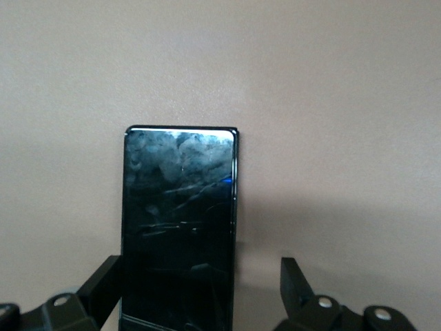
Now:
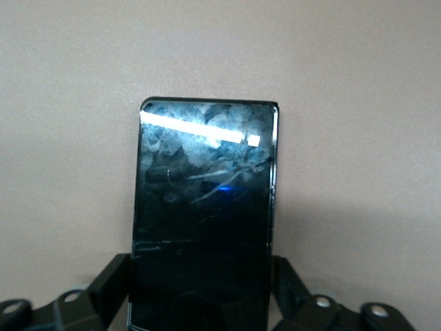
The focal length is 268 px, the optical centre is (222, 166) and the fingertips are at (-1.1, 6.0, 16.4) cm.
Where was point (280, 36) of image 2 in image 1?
[240, 69]
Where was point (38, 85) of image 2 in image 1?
[37, 95]
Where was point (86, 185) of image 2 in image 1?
[81, 183]
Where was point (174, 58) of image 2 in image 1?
[152, 90]
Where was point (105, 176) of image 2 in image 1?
[97, 174]
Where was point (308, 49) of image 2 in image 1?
[264, 80]
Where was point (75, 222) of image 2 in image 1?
[71, 214]
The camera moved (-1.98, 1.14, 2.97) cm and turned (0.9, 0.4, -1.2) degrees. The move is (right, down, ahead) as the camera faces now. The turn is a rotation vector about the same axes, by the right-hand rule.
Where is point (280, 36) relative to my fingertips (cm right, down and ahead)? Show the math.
In image 1: (240, 69)
Lens distortion: small
With the camera's turn undone = (240, 69) rotated by (-0.9, -0.4, 1.2) degrees = (240, 74)
Shift in x = 240 - 280 = -40 px
Pixels from centre = 240 - 222 = 18 px
Depth = (focal length * move right - pixels from centre * move ahead) / shift = (268 * (-1.98) - 18 * 2.97) / (-40) = (-530.64 - 53.46) / (-40) = -584.1 / (-40) = 14.6 cm
Right of the camera = (x - centre x) * depth / focal length = (280 - 222) * 14.6 / 268 = 3.2 cm
Down from the camera = (y - centre y) * depth / focal length = (36 - 166) * 14.6 / 268 = -7.1 cm
From the fingertips = (right, down, depth) - fingertips = (3.2, -7.1, 14.6) - (-1.1, 6.0, 16.4) = (4.3, -13.1, -1.8) cm
Would closing now pinch that exact spot? no
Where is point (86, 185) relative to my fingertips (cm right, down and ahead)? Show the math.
In image 1: (81, 183)
Lens distortion: small
With the camera's turn undone = (81, 183) rotated by (-0.9, -0.4, 1.2) degrees = (78, 184)
Shift in x = 78 - 86 = -8 px, too small to triangulate
Estimated depth ≈ 15.0 cm
Right of the camera = (x - centre x) * depth / focal length = (86 - 222) * 15.0 / 268 = -7.6 cm
Down from the camera = (y - centre y) * depth / focal length = (185 - 166) * 15.0 / 268 = 1.1 cm
From the fingertips = (right, down, depth) - fingertips = (-7.6, 1.1, 15.0) - (-1.1, 6.0, 16.4) = (-6.5, -4.9, -1.4) cm
Would closing now pinch that exact spot? no
